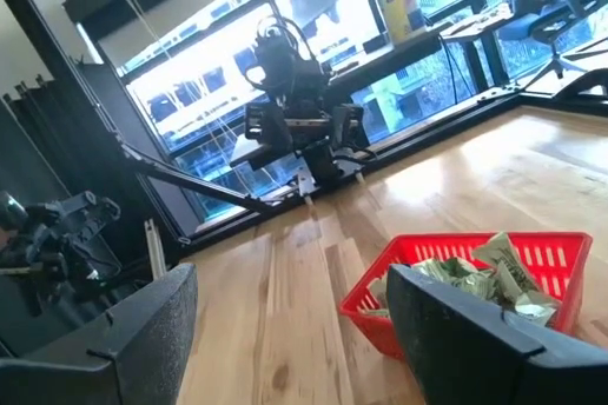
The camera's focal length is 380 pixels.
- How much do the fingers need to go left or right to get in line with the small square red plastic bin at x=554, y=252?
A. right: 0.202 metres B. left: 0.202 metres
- A
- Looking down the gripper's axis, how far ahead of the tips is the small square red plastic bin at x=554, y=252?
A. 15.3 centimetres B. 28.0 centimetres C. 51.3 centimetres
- A
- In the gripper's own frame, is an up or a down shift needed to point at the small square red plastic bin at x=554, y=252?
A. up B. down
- B
